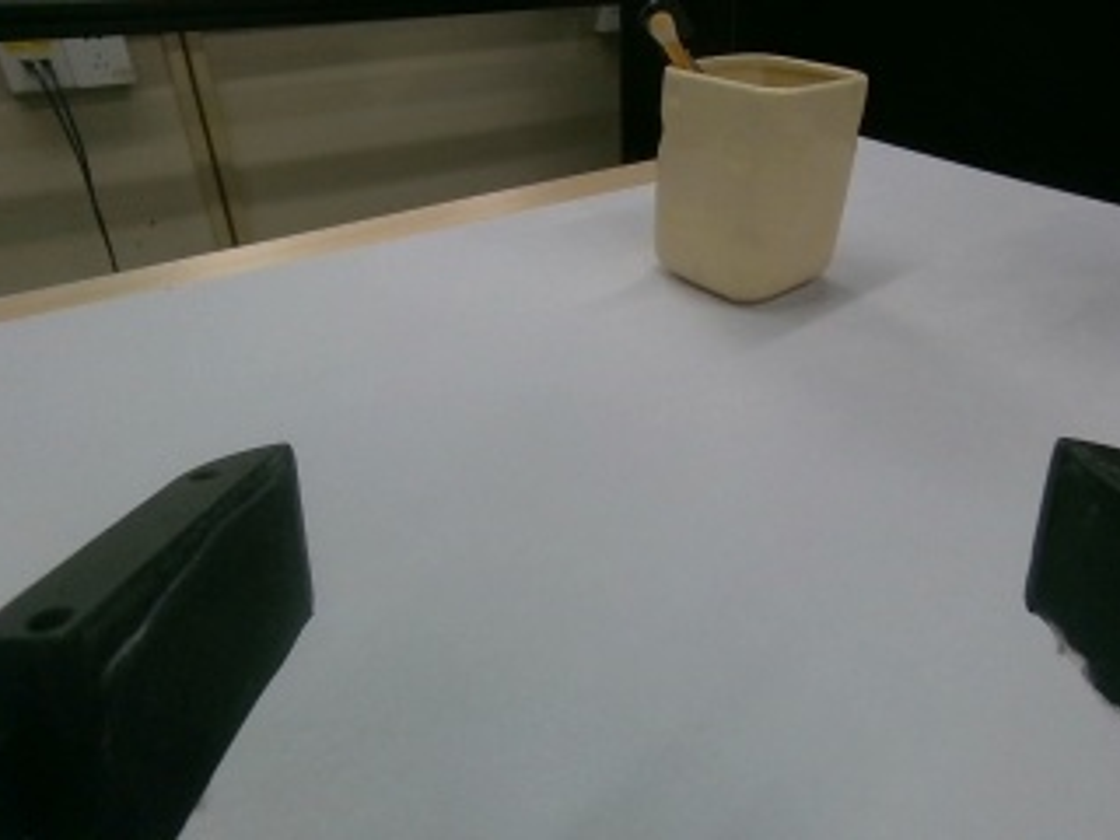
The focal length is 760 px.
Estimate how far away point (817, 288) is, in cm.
42.8
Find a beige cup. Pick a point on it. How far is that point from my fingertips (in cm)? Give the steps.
Where the fingertips would meet: at (657, 471), depth ≈ 11.4 cm
Beige cup: at (764, 113), depth ≈ 34.8 cm
Ahead = object depth - fingertip depth = 34.8 - 11.4 = 23.4 cm
Right of the fingertips ≈ 7.0 cm
Down from the fingertips ≈ -14.9 cm
Total distance = √(ahead² + right² + down²) = √(23.4² + 7.0² + (-14.9)²) = 28.6 cm
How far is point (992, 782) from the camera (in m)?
0.188
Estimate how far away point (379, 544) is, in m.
0.253
